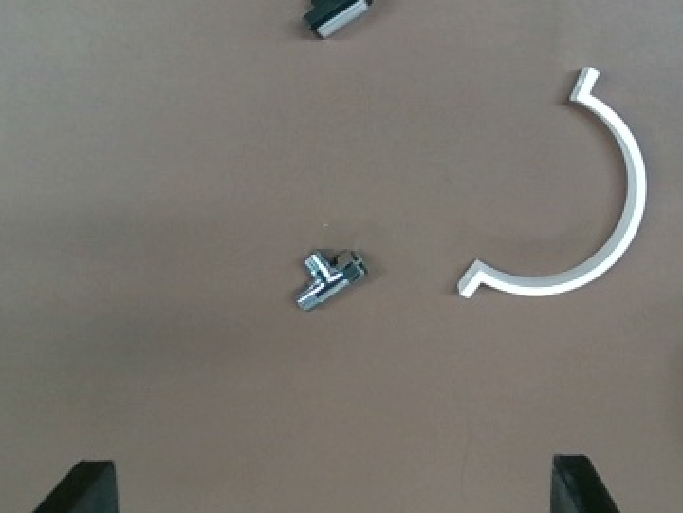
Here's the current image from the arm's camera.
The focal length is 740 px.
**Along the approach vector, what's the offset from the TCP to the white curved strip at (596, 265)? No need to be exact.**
39 cm

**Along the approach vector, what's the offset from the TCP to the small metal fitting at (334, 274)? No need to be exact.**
39 cm

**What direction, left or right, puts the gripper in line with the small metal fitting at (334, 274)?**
left

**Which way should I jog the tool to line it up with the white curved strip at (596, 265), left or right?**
right

